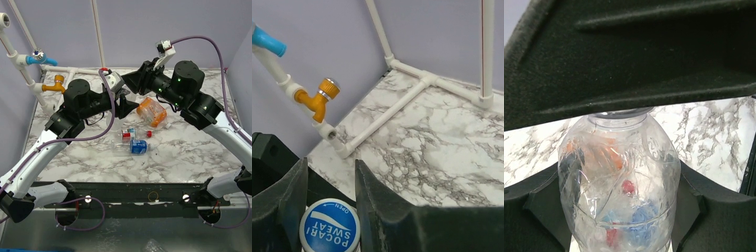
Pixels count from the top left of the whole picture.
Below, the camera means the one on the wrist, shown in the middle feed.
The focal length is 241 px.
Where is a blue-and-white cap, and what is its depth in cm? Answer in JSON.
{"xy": [329, 231], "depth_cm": 10.5}
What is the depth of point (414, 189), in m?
0.589
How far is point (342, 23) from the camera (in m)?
0.733
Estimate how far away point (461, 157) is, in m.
0.587
